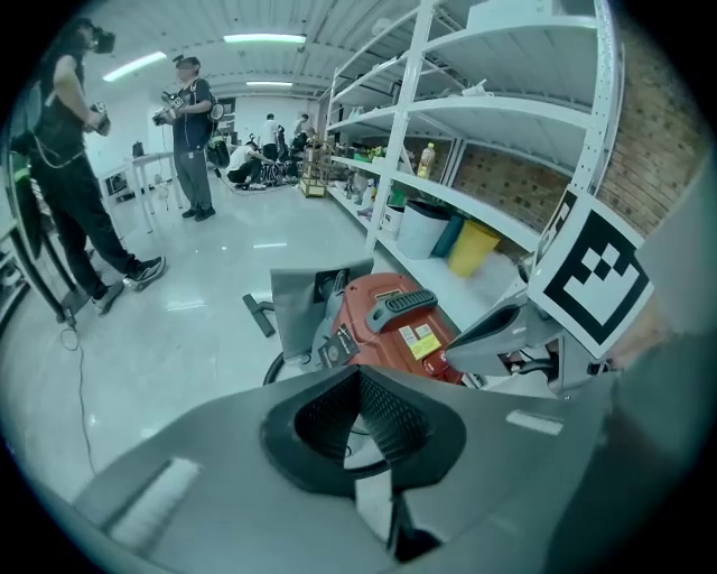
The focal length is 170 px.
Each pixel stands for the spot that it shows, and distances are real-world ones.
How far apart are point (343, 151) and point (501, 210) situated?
5.773 ft

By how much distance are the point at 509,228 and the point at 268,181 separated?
3.264 metres

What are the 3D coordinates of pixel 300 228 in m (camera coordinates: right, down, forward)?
(-0.500, -0.495, 1.402)

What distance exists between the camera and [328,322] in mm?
321

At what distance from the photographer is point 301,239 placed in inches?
49.50

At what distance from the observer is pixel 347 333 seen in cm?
25.4

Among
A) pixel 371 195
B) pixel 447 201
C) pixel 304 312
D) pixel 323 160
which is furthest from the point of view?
pixel 323 160

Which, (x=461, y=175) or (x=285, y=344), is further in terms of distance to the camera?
(x=461, y=175)

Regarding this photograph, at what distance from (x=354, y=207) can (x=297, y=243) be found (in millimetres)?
688

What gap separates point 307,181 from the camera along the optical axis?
2154 mm

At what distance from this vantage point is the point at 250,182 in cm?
219.0

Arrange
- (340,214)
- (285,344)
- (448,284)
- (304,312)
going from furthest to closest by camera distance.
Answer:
(340,214) → (448,284) → (285,344) → (304,312)

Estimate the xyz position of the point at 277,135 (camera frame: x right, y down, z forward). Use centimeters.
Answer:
(-197.5, -366.9, 311.1)

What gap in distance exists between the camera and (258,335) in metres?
0.621

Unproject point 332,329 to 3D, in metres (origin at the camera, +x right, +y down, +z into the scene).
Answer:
(-0.046, 0.079, 0.293)

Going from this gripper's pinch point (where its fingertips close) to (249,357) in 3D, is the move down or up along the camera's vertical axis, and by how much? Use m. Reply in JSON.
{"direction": "down", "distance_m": 0.221}

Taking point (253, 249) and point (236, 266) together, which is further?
point (253, 249)

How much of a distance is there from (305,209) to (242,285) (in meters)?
1.313

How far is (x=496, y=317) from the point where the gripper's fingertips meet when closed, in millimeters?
136

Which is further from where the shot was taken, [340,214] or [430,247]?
[340,214]

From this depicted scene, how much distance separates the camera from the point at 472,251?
2.584 ft

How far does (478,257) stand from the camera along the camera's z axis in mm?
787

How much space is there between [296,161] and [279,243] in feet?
9.186

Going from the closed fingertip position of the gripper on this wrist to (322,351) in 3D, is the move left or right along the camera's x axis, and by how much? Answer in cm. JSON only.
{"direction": "left", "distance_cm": 7.0}

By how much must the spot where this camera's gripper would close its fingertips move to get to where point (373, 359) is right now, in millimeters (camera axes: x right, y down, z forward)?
(14, 53, 119)

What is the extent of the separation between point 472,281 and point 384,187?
2.612 ft

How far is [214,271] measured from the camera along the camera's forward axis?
2.724 feet
